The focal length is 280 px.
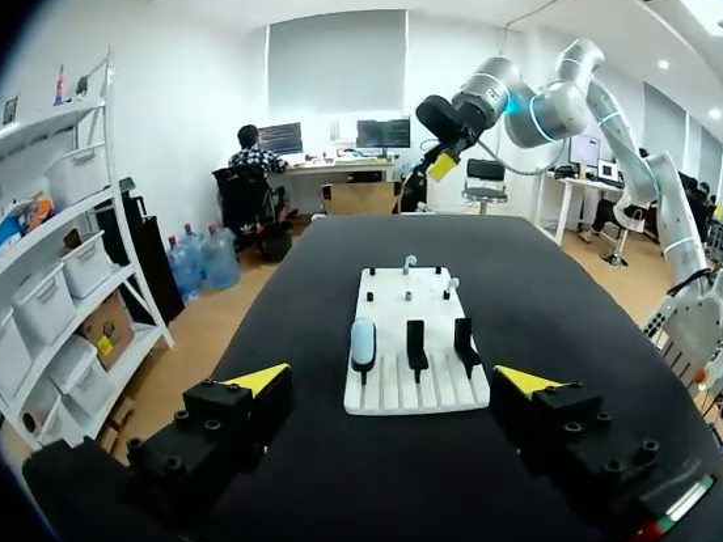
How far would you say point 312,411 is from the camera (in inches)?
10.57

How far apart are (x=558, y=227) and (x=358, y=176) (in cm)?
192.9

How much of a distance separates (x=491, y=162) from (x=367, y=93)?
150.5 cm

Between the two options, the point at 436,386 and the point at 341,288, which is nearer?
the point at 436,386

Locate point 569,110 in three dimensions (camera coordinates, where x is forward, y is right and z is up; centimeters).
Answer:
(31.5, 35.0, 28.2)

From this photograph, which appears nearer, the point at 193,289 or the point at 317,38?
the point at 193,289

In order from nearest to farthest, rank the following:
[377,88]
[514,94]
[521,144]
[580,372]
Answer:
1. [580,372]
2. [514,94]
3. [521,144]
4. [377,88]

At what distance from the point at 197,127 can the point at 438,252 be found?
252.2 centimetres

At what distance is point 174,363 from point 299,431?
1489mm

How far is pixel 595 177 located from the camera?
1869 mm

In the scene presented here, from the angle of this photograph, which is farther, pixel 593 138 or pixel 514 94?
pixel 593 138

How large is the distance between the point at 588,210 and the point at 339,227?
127.04 inches

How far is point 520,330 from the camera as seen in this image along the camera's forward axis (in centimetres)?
34.4

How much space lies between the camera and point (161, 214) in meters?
1.734

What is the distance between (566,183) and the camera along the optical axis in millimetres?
1867

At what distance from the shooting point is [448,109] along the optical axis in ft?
1.234

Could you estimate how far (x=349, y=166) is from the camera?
2211mm

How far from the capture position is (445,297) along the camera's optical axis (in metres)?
0.417

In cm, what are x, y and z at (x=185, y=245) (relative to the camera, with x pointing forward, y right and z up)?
(178.5, -134.6, 18.7)

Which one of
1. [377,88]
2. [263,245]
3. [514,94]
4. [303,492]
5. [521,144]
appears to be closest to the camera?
[303,492]

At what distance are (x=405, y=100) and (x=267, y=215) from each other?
1794mm

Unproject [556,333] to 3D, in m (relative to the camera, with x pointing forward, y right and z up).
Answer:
(0.325, 0.283, -0.094)

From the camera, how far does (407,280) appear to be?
1.562 ft
